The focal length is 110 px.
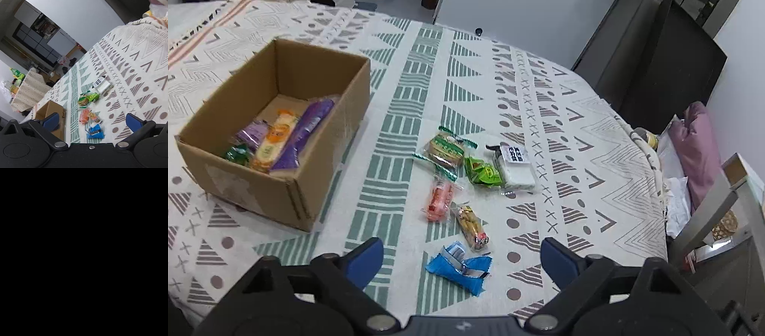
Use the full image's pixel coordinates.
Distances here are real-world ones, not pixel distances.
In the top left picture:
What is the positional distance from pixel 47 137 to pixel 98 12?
1.636m

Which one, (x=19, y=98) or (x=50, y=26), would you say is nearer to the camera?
(x=19, y=98)

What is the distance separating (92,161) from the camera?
43 millimetres

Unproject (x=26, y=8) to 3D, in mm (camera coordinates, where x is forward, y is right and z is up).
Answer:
(2017, -1582, 2009)

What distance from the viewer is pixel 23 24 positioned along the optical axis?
8.518 feet

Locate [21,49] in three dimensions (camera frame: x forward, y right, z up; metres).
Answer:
(3.066, -2.130, 1.180)

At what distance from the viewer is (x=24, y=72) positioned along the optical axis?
1854 mm

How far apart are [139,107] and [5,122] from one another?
257.2cm

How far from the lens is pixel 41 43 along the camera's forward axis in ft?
10.127

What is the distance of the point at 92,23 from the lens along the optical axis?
139.2 centimetres

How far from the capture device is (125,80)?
1.056 feet

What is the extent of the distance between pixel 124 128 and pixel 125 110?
50mm

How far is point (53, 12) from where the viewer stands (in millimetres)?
1241

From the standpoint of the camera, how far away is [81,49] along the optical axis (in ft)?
6.734

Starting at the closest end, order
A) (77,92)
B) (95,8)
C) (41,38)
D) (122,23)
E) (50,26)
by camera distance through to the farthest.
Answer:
(77,92) → (95,8) → (122,23) → (50,26) → (41,38)

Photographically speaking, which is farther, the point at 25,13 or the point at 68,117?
the point at 25,13

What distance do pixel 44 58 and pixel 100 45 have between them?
3.240 m

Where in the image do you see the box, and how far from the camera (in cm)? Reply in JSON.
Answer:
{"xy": [52, 109], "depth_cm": 43.3}
